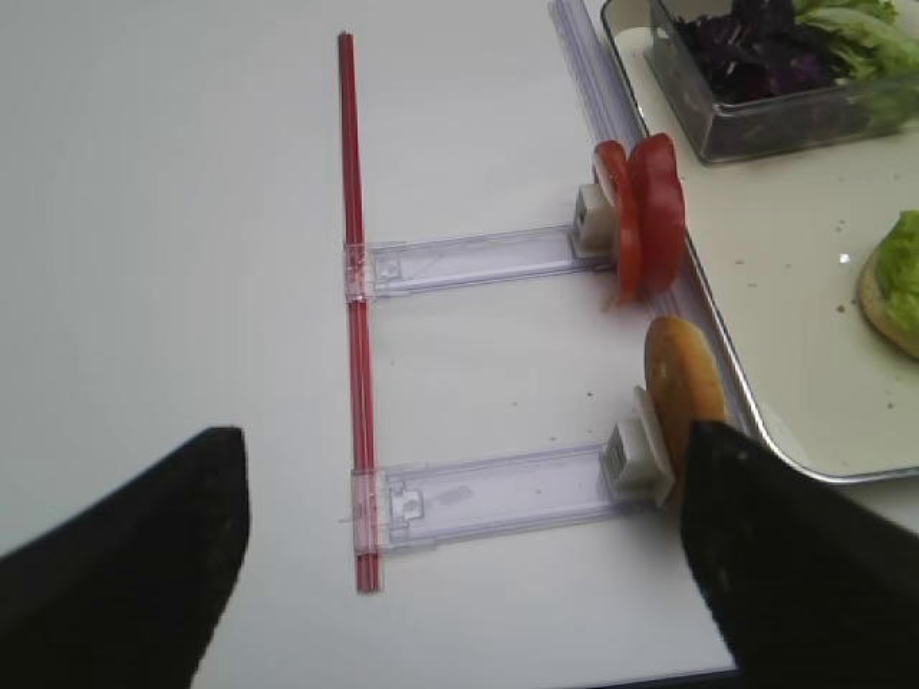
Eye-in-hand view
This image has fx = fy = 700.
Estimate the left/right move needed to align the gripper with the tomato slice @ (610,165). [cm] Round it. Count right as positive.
8
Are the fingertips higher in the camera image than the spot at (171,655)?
yes
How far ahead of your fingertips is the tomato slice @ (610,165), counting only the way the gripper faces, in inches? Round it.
10
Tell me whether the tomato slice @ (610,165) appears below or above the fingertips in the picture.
above
